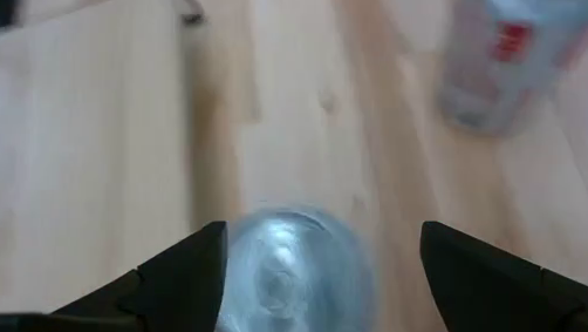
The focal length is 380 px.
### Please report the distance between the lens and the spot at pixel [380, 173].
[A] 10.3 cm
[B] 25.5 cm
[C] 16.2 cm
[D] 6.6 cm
B

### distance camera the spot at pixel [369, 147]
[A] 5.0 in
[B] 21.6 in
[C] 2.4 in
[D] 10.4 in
D

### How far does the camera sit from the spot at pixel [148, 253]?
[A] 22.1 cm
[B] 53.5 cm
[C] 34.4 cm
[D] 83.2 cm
A

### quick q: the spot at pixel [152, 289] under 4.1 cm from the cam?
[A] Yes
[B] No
B

